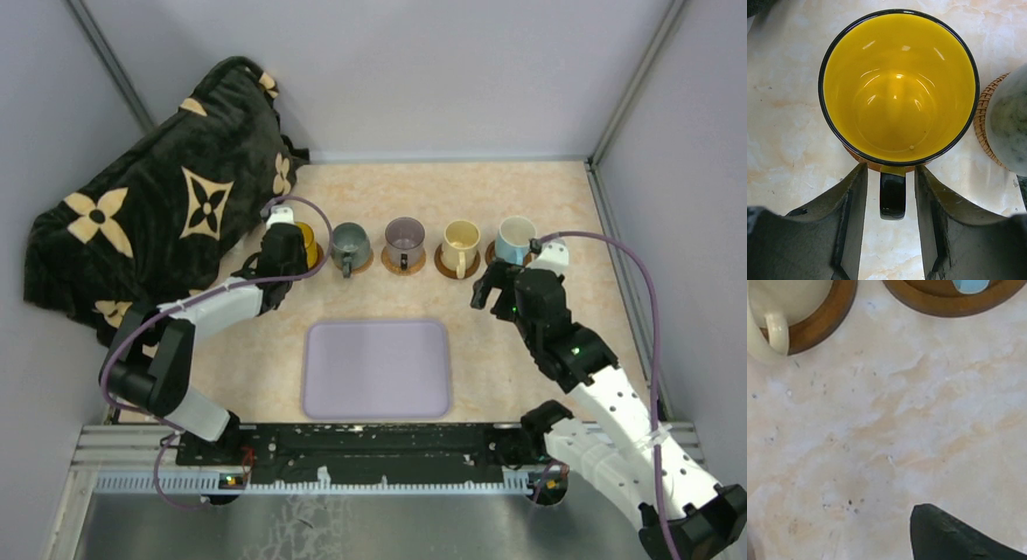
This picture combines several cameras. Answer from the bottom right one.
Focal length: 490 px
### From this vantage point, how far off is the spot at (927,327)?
33.9cm

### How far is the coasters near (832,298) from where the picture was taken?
33.9cm

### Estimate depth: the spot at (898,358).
33.7cm

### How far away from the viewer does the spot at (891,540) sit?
31.1cm

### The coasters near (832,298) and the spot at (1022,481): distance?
16.9cm

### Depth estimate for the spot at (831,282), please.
34.1cm

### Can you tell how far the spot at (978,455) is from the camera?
31.8cm

